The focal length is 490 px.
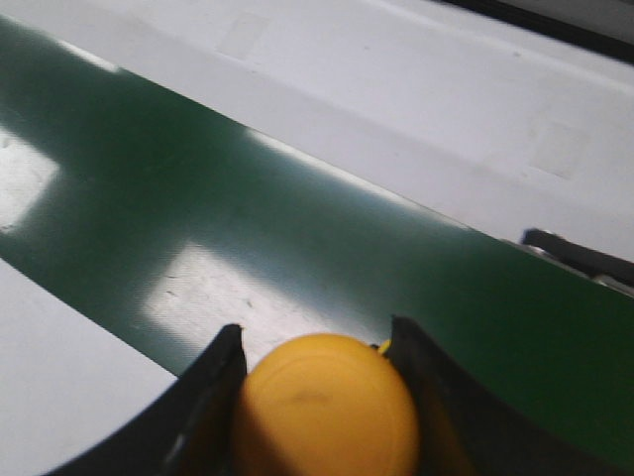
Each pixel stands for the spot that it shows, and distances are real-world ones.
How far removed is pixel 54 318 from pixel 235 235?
0.577ft

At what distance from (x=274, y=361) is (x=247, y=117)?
32.5 cm

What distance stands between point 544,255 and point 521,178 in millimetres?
84

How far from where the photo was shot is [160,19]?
44.6 centimetres

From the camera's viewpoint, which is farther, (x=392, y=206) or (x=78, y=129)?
(x=78, y=129)

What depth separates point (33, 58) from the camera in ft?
1.19

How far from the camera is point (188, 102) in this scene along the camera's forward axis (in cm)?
32.5

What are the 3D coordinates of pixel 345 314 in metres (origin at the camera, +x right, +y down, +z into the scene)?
(0.017, 0.047, 0.261)

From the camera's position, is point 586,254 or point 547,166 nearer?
point 586,254

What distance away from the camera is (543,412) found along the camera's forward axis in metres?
0.23

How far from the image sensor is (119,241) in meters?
0.30

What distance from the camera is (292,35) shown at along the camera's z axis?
1.381 ft

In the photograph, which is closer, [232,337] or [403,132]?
[232,337]

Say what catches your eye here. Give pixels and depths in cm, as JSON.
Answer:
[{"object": "yellow button", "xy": [326, 405], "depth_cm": 8.9}]

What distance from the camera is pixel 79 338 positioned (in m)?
0.35

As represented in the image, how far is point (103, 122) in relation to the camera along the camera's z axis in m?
0.33

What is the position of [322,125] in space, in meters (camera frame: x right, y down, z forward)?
(0.007, -0.080, 0.384)

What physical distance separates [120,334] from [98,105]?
0.16 metres
